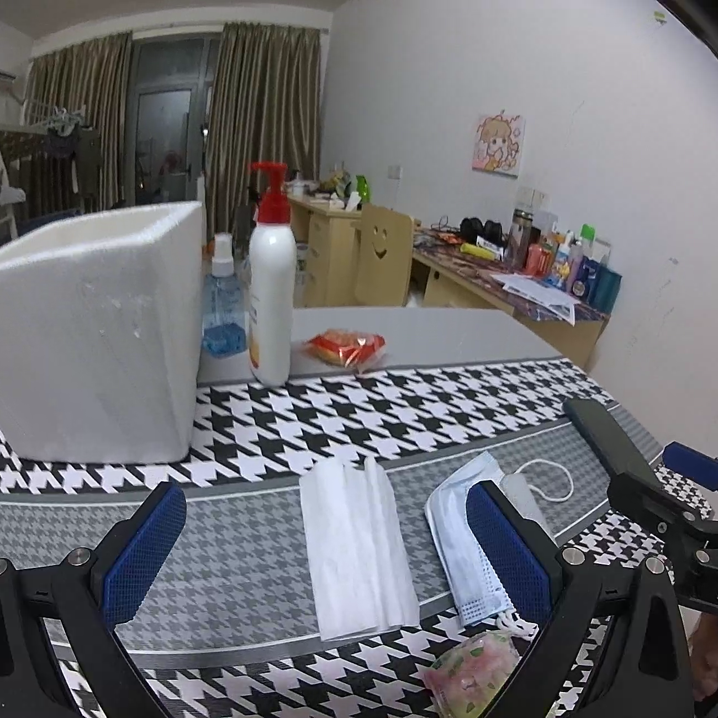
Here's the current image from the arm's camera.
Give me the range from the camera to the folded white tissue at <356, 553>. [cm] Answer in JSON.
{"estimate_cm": 17.1}

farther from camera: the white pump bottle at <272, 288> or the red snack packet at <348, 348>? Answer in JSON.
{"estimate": "red snack packet"}

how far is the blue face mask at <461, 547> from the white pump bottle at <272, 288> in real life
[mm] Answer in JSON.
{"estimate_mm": 230}

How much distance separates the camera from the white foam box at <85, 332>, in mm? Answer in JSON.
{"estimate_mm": 153}

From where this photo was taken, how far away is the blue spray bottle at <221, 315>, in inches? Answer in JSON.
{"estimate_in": 13.2}

